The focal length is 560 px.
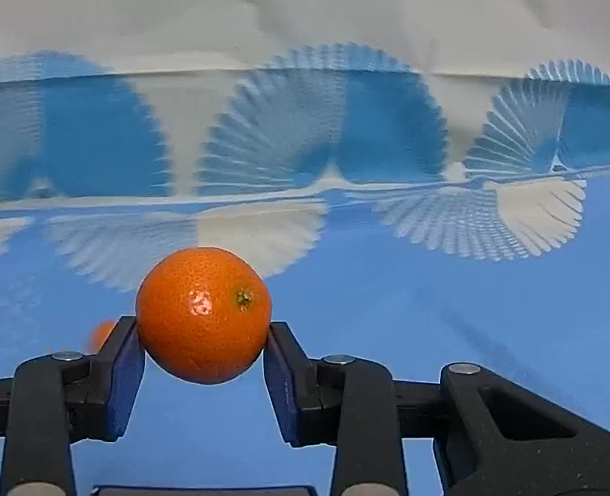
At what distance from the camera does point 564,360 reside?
397mm

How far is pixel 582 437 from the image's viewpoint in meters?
0.07

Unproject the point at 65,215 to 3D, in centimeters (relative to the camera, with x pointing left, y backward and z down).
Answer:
(23.5, -52.4, -3.0)

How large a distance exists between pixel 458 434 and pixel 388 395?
13mm

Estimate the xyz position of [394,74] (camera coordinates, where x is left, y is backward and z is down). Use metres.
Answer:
(-0.095, -0.562, -0.175)

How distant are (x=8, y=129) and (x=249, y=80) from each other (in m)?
0.24

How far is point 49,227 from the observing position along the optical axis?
50.9 centimetres

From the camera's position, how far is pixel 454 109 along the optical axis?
590 mm

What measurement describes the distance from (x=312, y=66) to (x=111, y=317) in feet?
1.01

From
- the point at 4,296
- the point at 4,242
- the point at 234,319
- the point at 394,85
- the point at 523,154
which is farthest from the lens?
the point at 523,154

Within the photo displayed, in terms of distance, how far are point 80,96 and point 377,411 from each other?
50.3 centimetres

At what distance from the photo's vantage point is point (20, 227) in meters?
0.50

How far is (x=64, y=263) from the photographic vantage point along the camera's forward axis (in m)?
0.47

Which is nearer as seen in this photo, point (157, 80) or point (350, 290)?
point (350, 290)

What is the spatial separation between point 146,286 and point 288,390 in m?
0.05

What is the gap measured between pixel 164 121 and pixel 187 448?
0.33 m

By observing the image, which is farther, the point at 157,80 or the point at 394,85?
the point at 394,85

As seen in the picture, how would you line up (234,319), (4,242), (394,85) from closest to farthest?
(234,319) < (4,242) < (394,85)

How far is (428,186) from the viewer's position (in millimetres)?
601

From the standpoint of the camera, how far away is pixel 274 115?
1.822 feet

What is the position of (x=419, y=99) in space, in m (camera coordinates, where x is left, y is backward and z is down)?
(-0.123, -0.577, -0.153)

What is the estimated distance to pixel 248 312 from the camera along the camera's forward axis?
132 mm

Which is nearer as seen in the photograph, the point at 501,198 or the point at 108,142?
the point at 108,142
